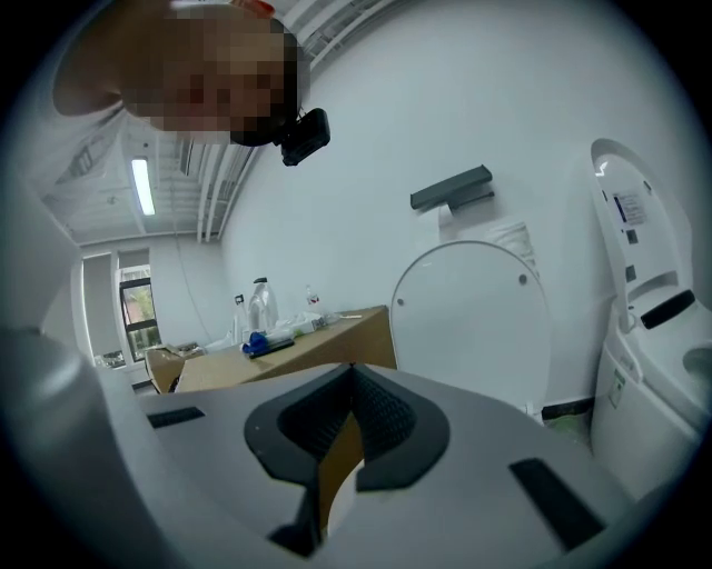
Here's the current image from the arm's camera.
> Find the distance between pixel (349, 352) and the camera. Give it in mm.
550
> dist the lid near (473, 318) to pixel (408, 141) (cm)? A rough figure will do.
72
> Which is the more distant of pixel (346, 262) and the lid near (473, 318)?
pixel (346, 262)
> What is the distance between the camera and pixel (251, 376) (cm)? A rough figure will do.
32
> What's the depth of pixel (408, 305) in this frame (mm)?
405
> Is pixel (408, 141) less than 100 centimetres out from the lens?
Yes
